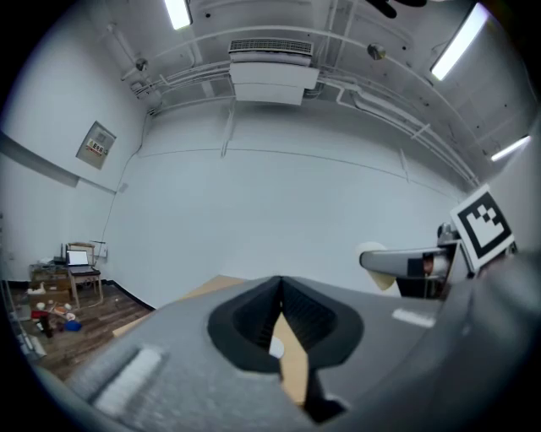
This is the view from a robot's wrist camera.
Of point (167, 263) and point (189, 111), the more distant from the viewpoint is point (189, 111).
From the viewpoint of this photo, point (223, 215) is 1.149 m away.
The z-distance from the camera to point (221, 259) is 1.073 m.
Measured from the camera, point (170, 263) is 1.027 m away.
The camera sees point (162, 240) at a depth of 1.067 m.
The estimated distance from point (170, 263) to point (221, 259) is 0.577 m.
